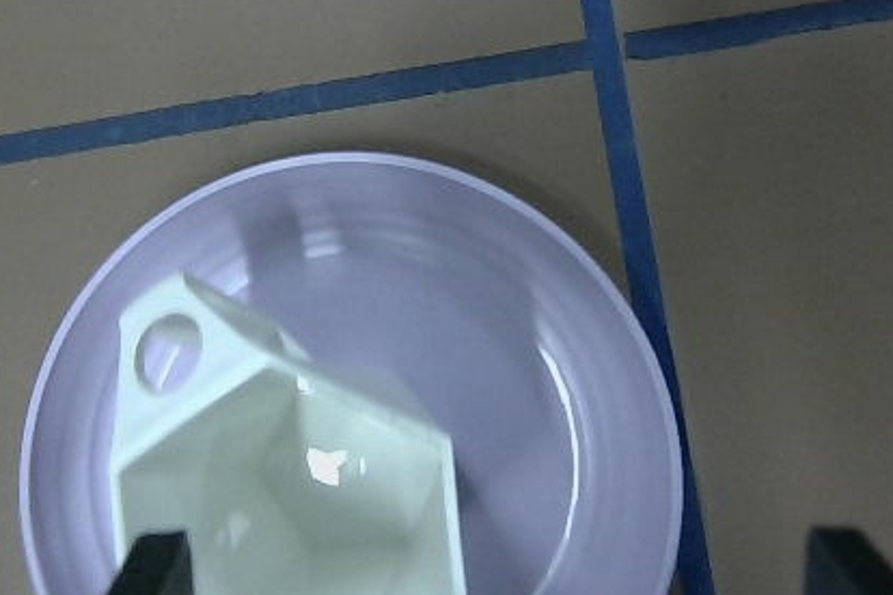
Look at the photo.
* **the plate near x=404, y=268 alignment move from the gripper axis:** left: 20 millimetres / up: 13 millimetres
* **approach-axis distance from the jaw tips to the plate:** 160 millimetres
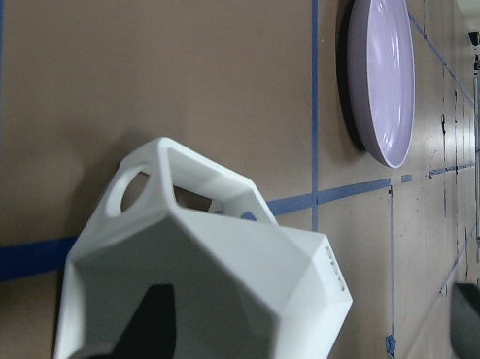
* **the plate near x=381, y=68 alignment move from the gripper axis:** right: 97 millimetres / up: 87 millimetres
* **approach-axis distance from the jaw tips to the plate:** 334 millimetres
